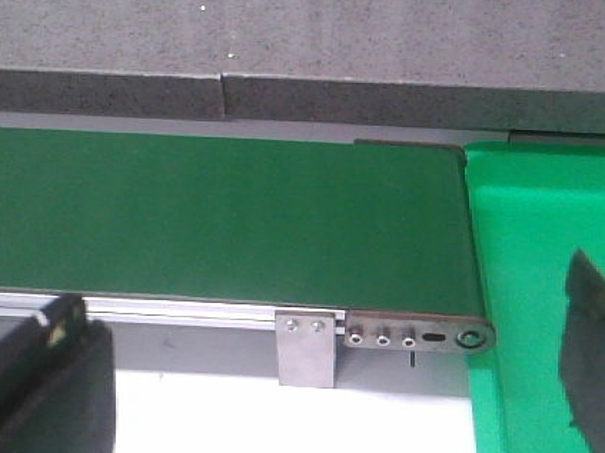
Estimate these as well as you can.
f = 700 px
tool tip to the green tray near column 336, row 226 along axis ... 29.3 cm
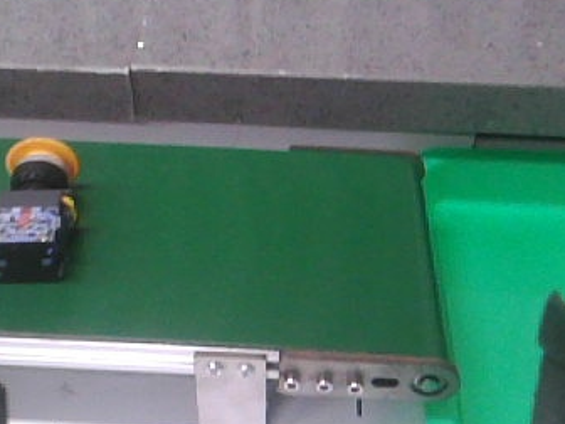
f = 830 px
tool tip to the green tray near column 279, row 249 along axis ... 28.9 cm
